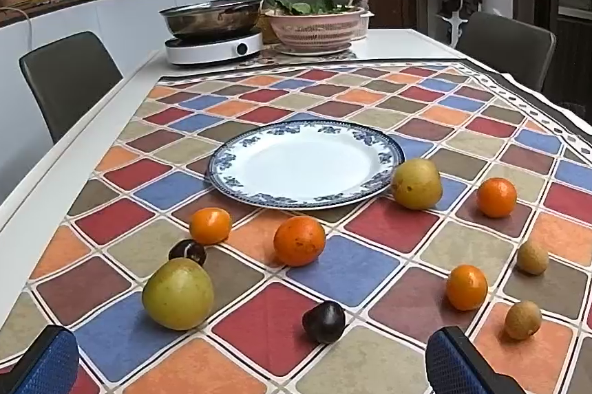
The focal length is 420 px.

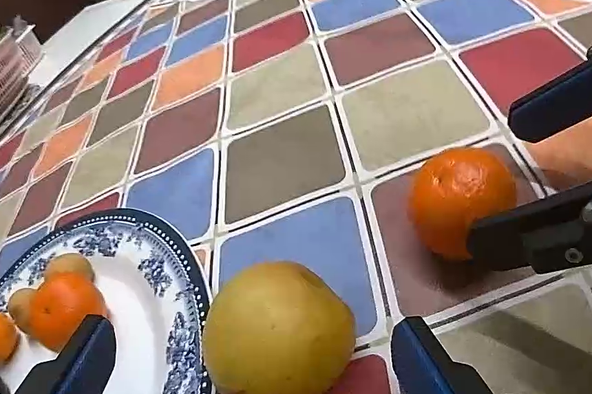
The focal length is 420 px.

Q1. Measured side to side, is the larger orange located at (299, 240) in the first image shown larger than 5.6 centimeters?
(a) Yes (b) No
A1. (b)

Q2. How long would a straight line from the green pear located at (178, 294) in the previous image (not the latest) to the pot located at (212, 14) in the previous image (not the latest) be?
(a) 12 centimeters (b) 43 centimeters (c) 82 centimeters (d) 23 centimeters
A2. (c)

